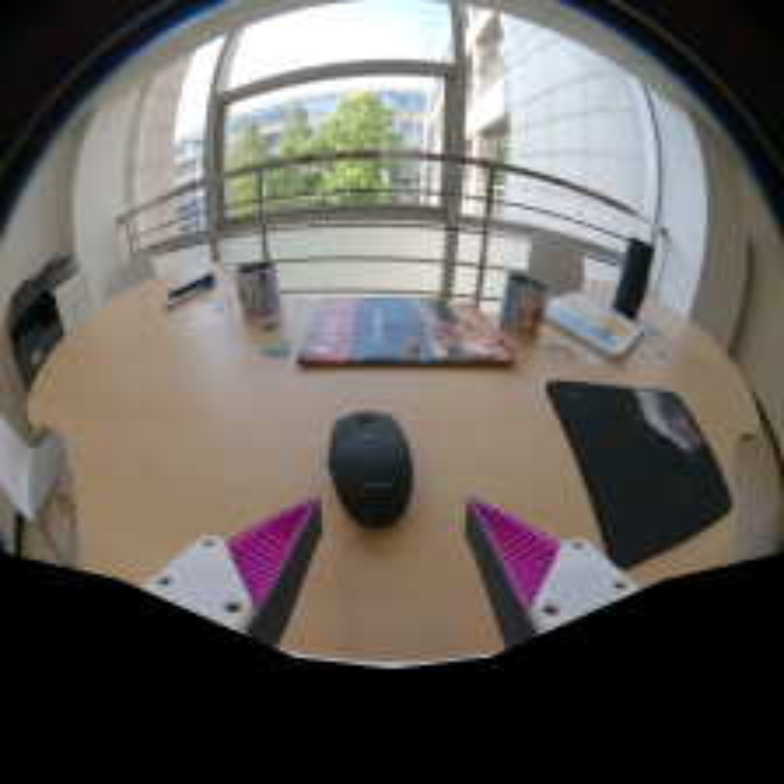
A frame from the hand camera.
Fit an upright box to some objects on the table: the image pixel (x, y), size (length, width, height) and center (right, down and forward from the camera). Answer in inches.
black computer mouse: [369, 453], [3.7, 2.3, 1.4], [-0.6, 2.3, 9.1] in

